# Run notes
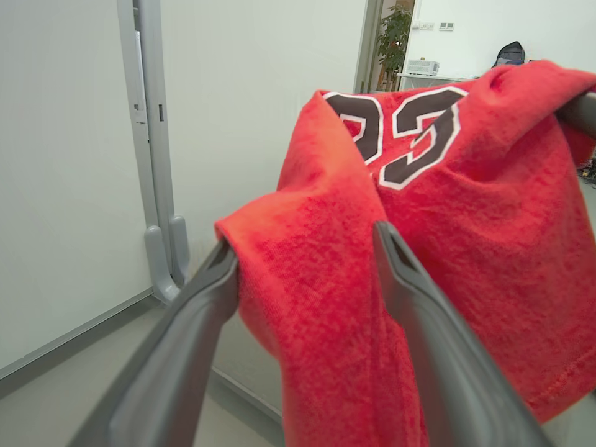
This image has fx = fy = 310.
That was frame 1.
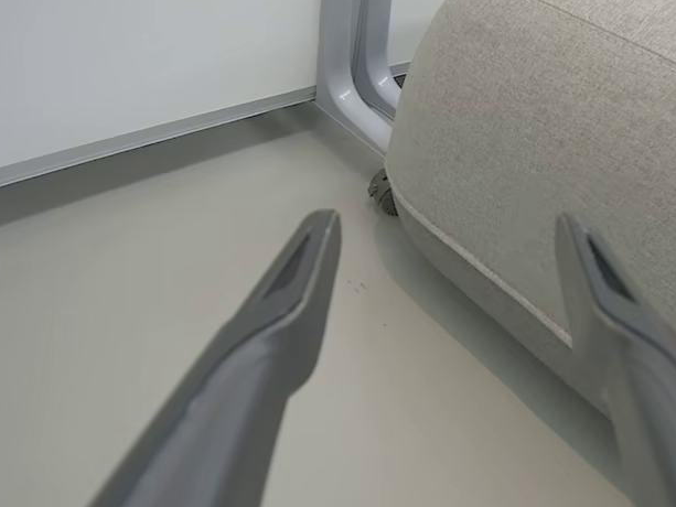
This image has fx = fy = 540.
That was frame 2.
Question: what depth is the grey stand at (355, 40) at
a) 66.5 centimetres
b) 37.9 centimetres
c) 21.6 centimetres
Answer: a) 66.5 centimetres

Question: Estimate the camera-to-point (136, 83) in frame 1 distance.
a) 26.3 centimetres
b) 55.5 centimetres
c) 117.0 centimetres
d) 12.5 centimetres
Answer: b) 55.5 centimetres

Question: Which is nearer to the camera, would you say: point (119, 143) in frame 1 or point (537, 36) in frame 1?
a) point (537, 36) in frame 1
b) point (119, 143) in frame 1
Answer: b) point (119, 143) in frame 1

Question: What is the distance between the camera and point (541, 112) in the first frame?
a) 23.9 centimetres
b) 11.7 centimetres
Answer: b) 11.7 centimetres

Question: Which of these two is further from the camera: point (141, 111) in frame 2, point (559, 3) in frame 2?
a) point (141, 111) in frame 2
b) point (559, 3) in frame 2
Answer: a) point (141, 111) in frame 2

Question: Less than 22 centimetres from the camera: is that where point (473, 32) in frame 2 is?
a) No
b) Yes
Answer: a) No

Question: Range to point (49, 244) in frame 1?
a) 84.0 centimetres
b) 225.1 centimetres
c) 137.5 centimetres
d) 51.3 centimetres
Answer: d) 51.3 centimetres

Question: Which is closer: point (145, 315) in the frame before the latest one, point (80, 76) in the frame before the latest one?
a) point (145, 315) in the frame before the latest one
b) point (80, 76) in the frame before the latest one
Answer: b) point (80, 76) in the frame before the latest one

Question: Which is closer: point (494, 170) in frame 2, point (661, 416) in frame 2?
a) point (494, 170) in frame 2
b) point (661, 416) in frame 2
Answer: b) point (661, 416) in frame 2

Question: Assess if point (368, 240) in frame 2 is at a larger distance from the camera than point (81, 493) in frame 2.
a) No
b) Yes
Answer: b) Yes

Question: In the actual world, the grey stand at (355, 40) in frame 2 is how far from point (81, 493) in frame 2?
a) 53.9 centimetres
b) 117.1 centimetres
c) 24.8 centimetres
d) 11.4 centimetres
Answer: a) 53.9 centimetres

